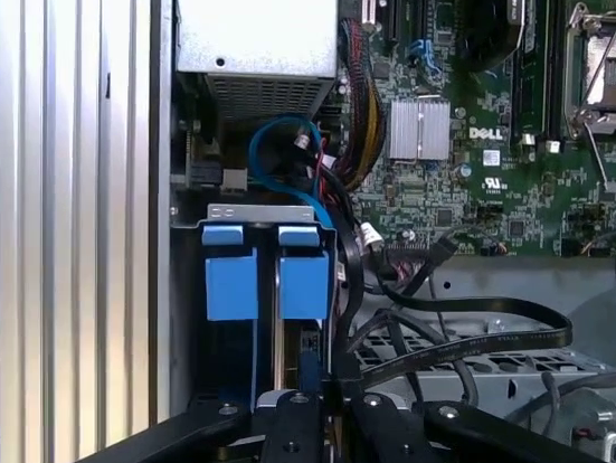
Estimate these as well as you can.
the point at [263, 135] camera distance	24.3 centimeters
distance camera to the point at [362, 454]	10.2 centimeters
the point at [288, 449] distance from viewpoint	9.1 centimeters
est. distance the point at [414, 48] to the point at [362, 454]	28.5 centimeters
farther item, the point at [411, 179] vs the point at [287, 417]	the point at [411, 179]
